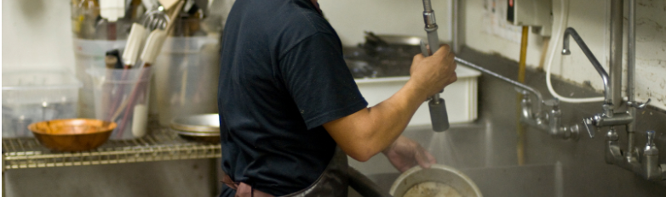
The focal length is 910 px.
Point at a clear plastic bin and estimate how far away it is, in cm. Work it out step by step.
Position in the image: (186, 78)
Opposite edges: (167, 125), (202, 36)
Size in the image = sqrt((202 - 167)**2 + (125 - 36)**2) = 96 px
Physical size ~ 32.6 cm
Distance = focal length * physical size / size in the image = 910 * 32.6 / 96 = 309.0 cm
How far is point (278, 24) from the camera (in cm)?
202.5
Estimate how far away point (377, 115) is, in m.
2.062
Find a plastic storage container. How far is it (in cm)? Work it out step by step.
Position in the image: (450, 95)
Opposite edges: (358, 88), (477, 99)
Size in the image = sqrt((477 - 358)**2 + (99 - 88)**2) = 120 px
Physical size ~ 39.4 cm
Distance = focal length * physical size / size in the image = 910 * 39.4 / 120 = 298.8 cm
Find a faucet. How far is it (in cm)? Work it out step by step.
Position in the image: (526, 108)
Opposite edges: (456, 57), (577, 138)
Size in the image = sqrt((577 - 456)**2 + (138 - 57)**2) = 146 px
Physical size ~ 41.0 cm
Distance = focal length * physical size / size in the image = 910 * 41.0 / 146 = 255.5 cm
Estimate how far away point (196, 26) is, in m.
3.053
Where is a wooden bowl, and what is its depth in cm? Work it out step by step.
Position in the image: (72, 133)
Opposite edges: (33, 133), (115, 127)
Size in the image = sqrt((115 - 33)**2 + (133 - 127)**2) = 82 px
Physical size ~ 24.9 cm
Distance = focal length * physical size / size in the image = 910 * 24.9 / 82 = 276.3 cm
